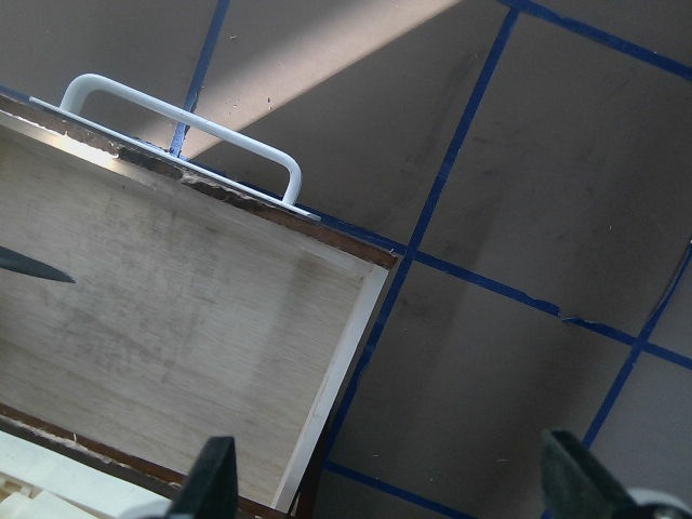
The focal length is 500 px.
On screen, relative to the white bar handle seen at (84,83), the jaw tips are lower.
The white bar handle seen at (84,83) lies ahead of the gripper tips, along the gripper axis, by 17.9cm.
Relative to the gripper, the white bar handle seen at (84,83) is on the left.
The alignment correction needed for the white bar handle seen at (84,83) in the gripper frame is 18.4cm left and 15.5cm up.
